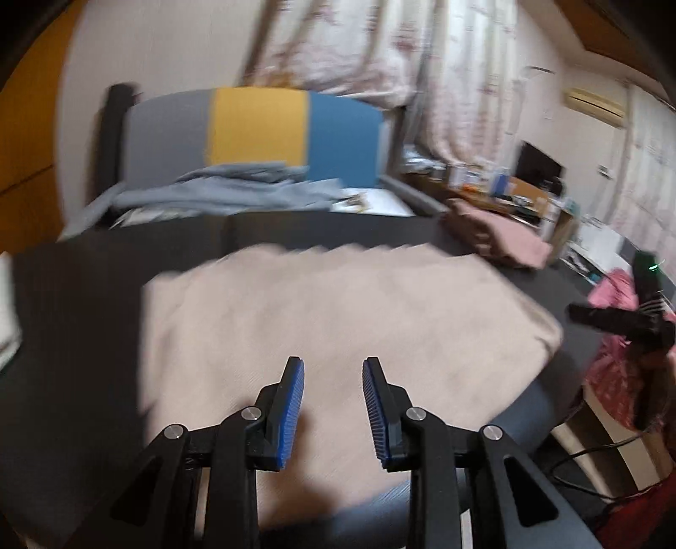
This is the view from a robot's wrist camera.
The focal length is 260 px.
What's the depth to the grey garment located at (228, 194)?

72.1 cm

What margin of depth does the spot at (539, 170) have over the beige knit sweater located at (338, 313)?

152.7 cm

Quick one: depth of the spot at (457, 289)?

30.4 cm

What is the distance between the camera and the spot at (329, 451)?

13.7 cm

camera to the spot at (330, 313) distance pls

22.9 cm

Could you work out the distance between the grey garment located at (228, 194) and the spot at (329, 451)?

78.0 cm

